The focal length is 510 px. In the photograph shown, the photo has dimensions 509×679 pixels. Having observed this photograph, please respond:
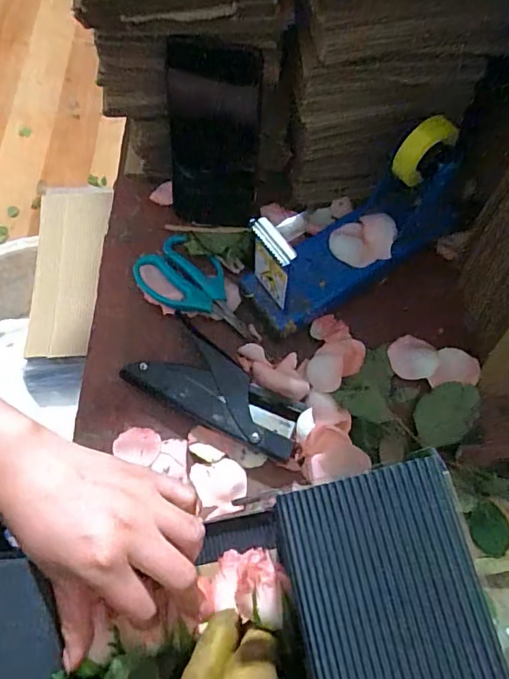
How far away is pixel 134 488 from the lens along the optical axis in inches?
12.53

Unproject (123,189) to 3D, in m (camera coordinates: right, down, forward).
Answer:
(-0.133, -0.152, 0.516)

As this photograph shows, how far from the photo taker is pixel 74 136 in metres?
1.601

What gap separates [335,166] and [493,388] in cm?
24.1

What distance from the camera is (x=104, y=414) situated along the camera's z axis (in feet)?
1.414

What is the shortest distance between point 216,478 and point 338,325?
16.6 centimetres

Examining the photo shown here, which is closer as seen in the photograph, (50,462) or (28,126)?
(50,462)

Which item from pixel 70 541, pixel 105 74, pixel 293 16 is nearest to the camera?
pixel 70 541

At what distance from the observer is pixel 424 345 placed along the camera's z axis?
44.2 centimetres

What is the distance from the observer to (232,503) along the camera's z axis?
1.300 ft

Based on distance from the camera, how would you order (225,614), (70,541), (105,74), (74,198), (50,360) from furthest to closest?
(74,198), (50,360), (105,74), (225,614), (70,541)

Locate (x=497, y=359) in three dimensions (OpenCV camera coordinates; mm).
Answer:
(202, 17, 422)

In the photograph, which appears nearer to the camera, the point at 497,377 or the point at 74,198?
the point at 497,377

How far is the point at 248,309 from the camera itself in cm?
45.9

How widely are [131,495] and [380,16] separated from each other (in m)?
0.359

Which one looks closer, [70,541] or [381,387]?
[70,541]

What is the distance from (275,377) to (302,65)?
0.245 m

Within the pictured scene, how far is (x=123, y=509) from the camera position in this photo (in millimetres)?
306

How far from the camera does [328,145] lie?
448 mm

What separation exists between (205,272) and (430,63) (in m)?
0.247

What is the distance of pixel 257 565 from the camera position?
0.983ft

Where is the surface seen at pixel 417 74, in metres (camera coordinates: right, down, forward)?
(0.125, -0.203, 0.390)

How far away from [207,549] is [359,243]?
0.278 meters
